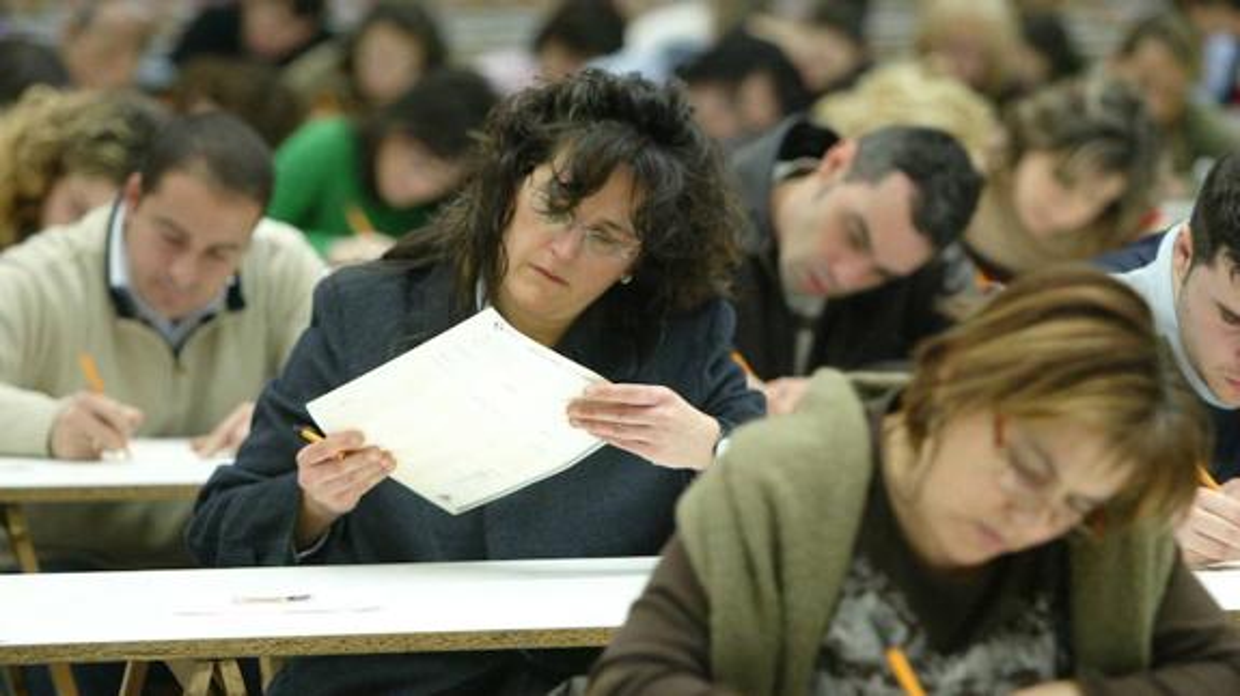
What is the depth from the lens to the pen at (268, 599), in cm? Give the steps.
Opposite edges: (234, 601), (311, 597)
True size across the line of sight ≈ 9.7 cm
Size in the image = √((311 − 234)² + (601 − 597)²) = 77 px
Focal length ≈ 4080 px
Distance from the camera = focal length × true size ÷ size in the image = 4080 × 9.7 ÷ 77 = 514.0 cm
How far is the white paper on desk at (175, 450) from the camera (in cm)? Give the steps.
Opposite edges: (104, 452), (233, 454)
True size across the line of sight ≈ 23.4 cm
Size in the image = √((233 − 104)² + (454 − 452)²) = 129 px
Distance from the camera = focal length × true size ÷ size in the image = 4080 × 23.4 ÷ 129 = 740.1 cm
